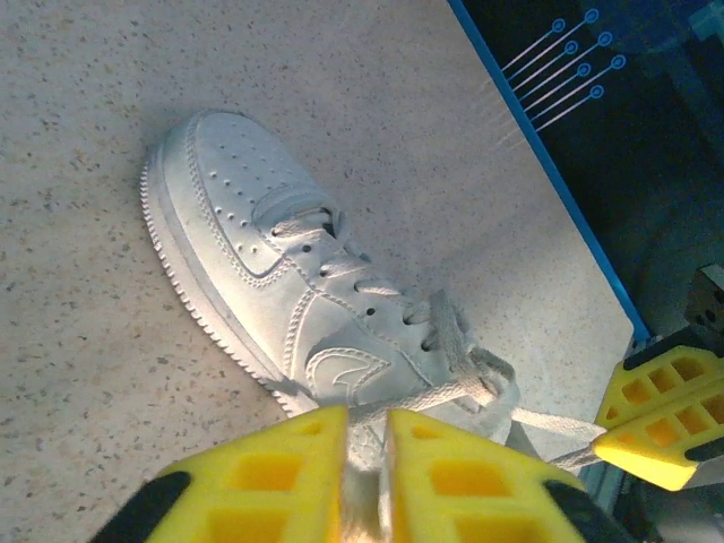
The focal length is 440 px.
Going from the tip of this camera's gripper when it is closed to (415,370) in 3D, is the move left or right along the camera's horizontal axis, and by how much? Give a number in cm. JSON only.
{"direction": "right", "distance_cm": 2.0}

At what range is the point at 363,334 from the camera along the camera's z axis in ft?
0.591

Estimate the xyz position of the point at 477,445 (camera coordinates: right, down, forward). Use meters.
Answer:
(0.019, 0.029, 0.073)

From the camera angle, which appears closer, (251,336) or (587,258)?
(251,336)

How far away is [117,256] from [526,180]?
49.8cm

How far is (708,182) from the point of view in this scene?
1.886ft

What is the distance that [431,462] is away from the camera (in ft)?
0.226

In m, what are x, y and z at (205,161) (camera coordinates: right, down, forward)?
(-0.071, -0.050, 0.200)

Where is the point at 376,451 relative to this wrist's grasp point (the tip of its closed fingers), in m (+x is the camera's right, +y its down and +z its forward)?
(0.004, 0.037, 0.079)

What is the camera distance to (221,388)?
21.7 centimetres

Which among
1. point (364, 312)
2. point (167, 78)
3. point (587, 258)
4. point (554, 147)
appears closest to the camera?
point (364, 312)

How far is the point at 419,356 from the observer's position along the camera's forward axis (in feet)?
0.568

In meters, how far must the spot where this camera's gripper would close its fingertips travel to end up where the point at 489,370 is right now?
0.089

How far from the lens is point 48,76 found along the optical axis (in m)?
0.220

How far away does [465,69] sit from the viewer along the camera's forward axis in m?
0.576

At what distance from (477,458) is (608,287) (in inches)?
24.65

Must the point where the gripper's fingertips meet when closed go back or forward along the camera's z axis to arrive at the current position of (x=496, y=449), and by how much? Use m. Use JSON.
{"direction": "back", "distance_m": 0.021}

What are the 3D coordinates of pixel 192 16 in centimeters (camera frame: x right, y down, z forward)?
(-11.6, -17.5, 29.9)

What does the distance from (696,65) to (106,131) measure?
0.666 meters

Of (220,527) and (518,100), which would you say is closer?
(220,527)

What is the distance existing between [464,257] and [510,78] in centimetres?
42.9

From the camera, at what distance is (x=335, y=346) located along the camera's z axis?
0.181 meters

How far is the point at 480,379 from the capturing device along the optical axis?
0.544 ft

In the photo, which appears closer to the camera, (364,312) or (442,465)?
(442,465)

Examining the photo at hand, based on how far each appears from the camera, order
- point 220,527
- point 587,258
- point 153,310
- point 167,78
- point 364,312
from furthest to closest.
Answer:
point 587,258, point 167,78, point 153,310, point 364,312, point 220,527

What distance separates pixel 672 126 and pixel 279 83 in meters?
0.540

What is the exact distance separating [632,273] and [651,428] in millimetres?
556
